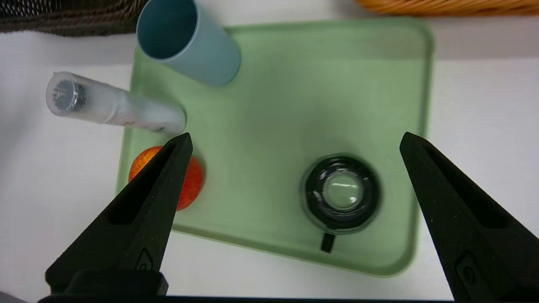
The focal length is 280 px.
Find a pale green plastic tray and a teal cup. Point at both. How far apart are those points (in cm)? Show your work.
Pale green plastic tray: pixel (324, 96), depth ≈ 31.8 cm
Teal cup: pixel (178, 30), depth ≈ 30.1 cm
Offset in the image plane ≈ 17.8 cm
Depth offset = 31.8 - 30.1 = 1.7 cm
Distance = √(offset in the image plane² + depth offset²) = √(17.8² + 1.7²) = 17.9 cm
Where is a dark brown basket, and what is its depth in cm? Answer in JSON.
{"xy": [73, 18], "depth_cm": 33.2}
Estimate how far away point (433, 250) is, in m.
0.269
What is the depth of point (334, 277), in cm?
29.3
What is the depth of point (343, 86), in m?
0.313
